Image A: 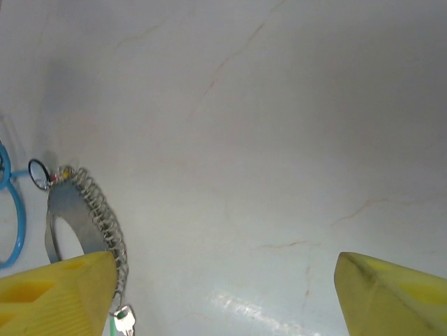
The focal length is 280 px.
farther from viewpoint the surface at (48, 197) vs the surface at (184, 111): the surface at (48, 197)
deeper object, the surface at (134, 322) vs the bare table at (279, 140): the surface at (134, 322)
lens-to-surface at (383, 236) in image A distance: 17.3 cm
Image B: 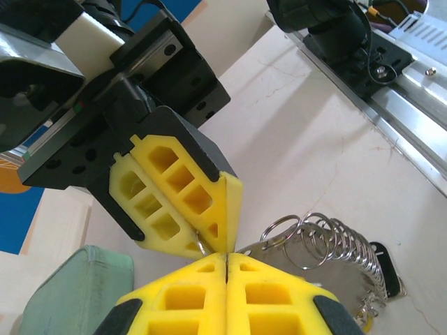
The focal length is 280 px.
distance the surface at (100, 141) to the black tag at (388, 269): 25.2 cm
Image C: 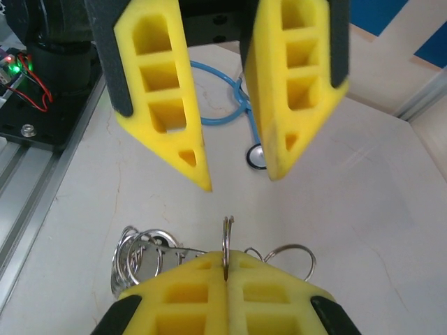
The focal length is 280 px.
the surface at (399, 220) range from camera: 44.7 cm
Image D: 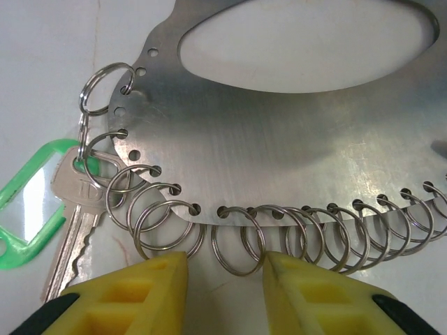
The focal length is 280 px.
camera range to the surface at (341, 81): 11.5 cm
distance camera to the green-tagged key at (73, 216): 9.5 cm
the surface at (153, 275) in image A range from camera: 26.9 cm
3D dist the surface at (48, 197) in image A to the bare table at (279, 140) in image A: 32.9 cm
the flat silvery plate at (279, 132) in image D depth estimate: 10.8 cm
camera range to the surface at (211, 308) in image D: 9.3 cm
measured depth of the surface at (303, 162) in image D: 10.6 cm
